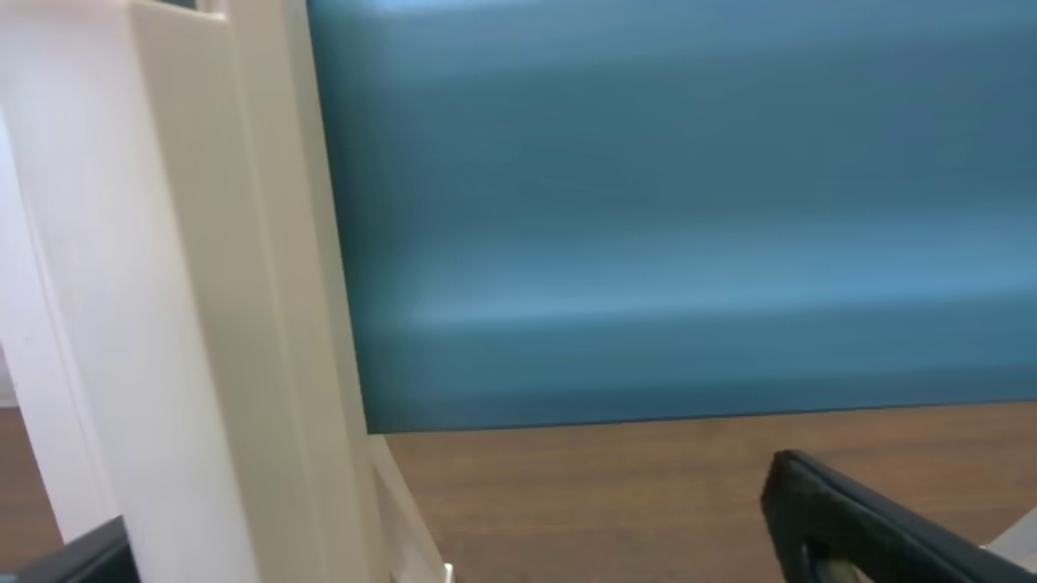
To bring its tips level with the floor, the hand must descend 19.7 cm.
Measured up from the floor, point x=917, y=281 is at 23.1 cm.
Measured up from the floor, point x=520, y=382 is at 21.9 cm.
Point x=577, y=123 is 25.6 cm above the floor.
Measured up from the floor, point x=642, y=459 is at 0.0 cm.
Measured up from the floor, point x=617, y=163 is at 25.0 cm.
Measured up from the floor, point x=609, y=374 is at 22.0 cm.
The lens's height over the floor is 27.2 cm.
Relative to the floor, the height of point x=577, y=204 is 24.5 cm.
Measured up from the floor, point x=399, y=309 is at 23.2 cm.
